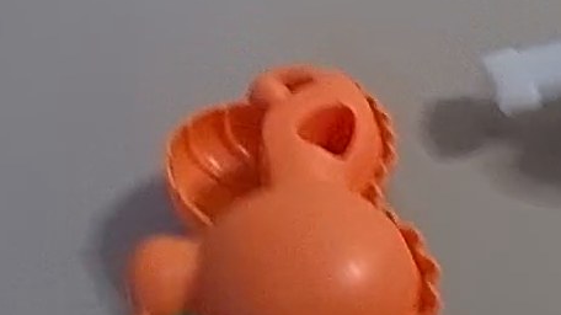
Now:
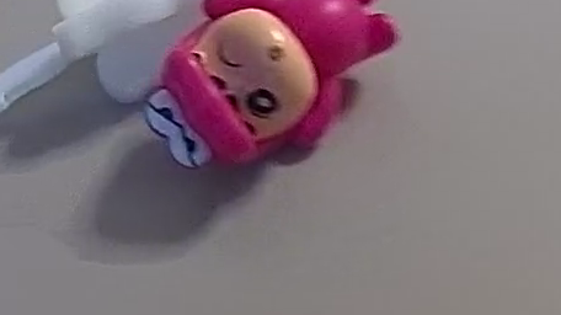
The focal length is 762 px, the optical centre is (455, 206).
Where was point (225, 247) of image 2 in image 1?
out of view
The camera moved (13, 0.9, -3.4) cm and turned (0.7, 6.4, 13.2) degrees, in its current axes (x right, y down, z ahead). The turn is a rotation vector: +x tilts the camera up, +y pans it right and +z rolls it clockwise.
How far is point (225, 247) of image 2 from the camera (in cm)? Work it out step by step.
Match in image 1: out of view, so can't triangulate
Depth by eye ≈ 18.2 cm
